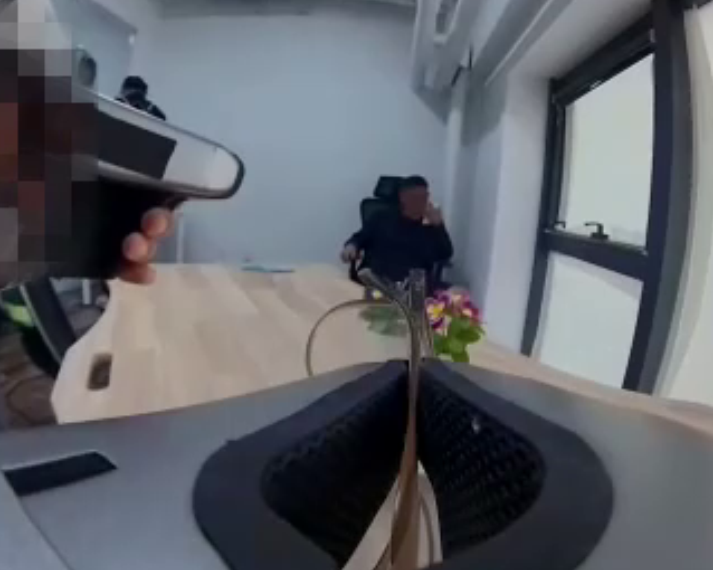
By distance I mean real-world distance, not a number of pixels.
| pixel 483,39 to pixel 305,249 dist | 2.13 meters |
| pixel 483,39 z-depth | 1.52 meters |
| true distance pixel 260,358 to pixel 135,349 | 0.21 meters |
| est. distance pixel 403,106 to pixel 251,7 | 1.77 meters |
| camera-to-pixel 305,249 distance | 2.91 meters |
